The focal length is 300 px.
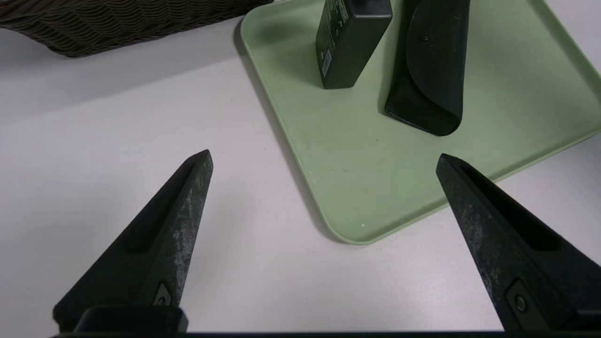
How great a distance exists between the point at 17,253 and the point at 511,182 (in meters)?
0.46

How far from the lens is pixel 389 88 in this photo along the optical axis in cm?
32.6

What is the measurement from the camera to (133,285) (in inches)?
2.54

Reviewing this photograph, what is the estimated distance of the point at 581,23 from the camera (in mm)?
394

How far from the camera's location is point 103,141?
275mm

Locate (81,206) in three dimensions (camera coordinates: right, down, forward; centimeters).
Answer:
(-18.7, 3.0, 25.7)

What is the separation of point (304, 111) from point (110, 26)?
18.8 centimetres

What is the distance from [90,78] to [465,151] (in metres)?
0.39

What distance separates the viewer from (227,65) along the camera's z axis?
31.3 centimetres

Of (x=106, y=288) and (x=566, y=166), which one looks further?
(x=566, y=166)

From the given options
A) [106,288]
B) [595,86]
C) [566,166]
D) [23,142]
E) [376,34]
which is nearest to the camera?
[106,288]

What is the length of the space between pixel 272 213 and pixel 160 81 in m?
0.17

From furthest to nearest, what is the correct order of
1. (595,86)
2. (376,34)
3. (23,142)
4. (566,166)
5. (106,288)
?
1. (595,86)
2. (566,166)
3. (23,142)
4. (376,34)
5. (106,288)

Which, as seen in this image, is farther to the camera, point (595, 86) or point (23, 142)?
point (595, 86)

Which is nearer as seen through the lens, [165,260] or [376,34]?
[165,260]

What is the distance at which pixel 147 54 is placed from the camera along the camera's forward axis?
305mm

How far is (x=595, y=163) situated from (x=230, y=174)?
39.8cm

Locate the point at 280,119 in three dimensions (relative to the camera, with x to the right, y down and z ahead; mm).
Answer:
(-19, -50, 294)

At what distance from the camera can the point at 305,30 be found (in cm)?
33.4

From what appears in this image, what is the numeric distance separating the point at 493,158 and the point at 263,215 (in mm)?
248

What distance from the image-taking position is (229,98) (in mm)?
303

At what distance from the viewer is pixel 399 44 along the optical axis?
0.33 metres

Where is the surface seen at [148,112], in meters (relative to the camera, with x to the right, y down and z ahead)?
(-0.145, -0.056, 0.288)
